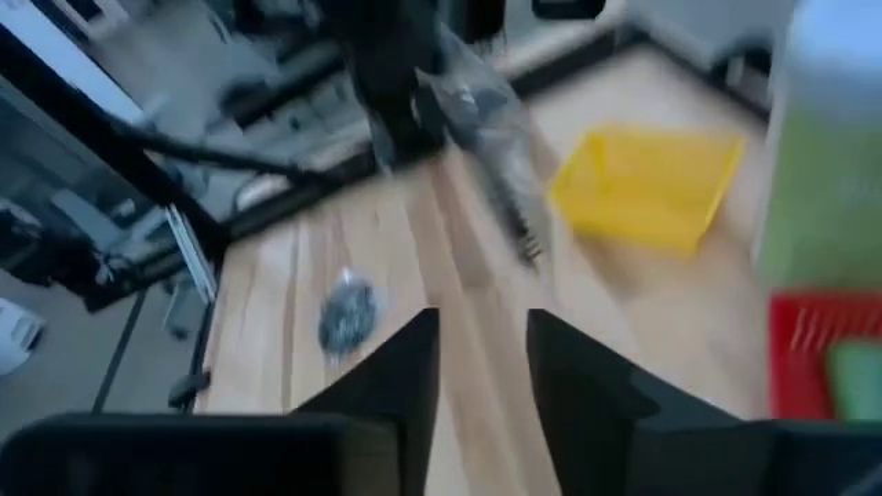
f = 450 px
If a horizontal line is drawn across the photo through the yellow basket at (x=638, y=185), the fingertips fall below it.
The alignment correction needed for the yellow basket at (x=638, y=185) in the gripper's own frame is 0.20m to the right and 0.05m down.
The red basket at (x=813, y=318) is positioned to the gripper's right.
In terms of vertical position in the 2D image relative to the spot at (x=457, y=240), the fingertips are further down.
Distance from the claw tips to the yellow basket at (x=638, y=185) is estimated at 0.44m.
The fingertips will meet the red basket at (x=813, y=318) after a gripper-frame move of 0.24m to the right, 0.09m down and 0.17m forward.
